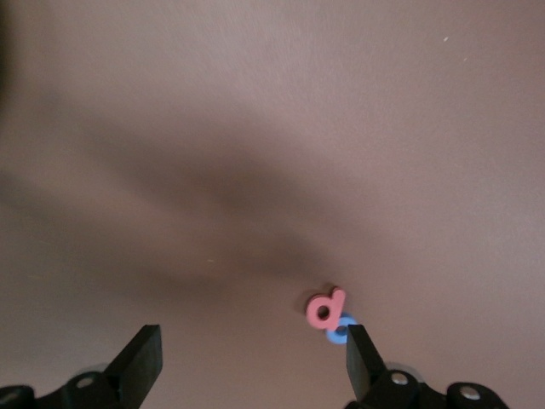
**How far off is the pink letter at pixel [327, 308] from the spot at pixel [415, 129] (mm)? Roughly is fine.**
146 millimetres

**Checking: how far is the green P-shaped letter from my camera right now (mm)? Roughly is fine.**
not visible

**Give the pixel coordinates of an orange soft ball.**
not in the image

